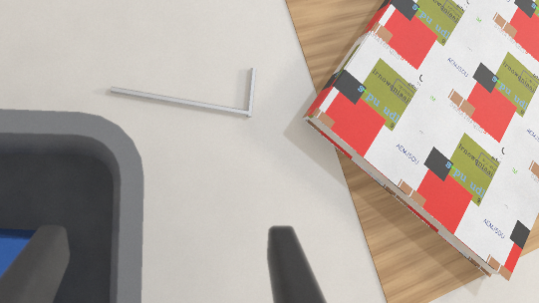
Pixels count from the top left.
Operator: For the book at (451, 86), what's the left/right correction for the gripper?
Robot: 157 millimetres to the right
Operator: how far left or right do the fingers have to go to be in line with the bin at (34, 191)
Robot: 75 millimetres to the left
Operator: From this vantage point, how far off is the hex key at (195, 103)?
Robot: 237 millimetres
